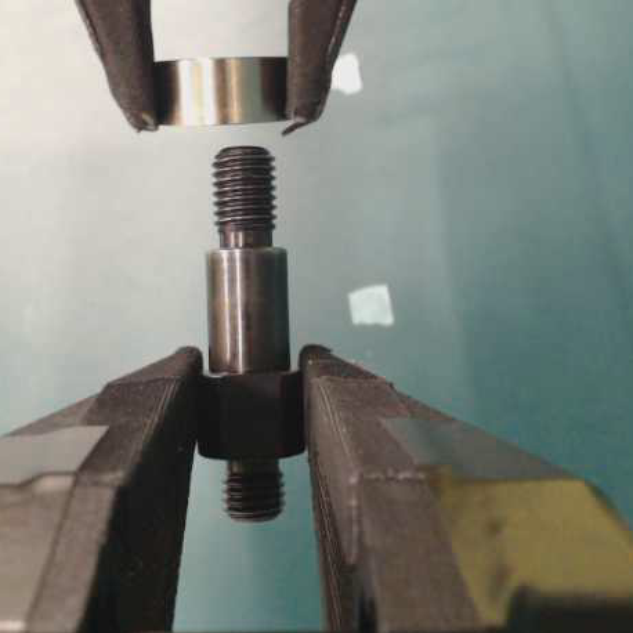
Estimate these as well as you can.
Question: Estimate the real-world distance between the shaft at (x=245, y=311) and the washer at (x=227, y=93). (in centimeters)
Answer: 4.1 cm

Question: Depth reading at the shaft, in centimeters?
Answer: 15.8 cm

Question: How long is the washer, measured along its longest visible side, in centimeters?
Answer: 1.9 cm

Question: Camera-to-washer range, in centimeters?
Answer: 13.1 cm

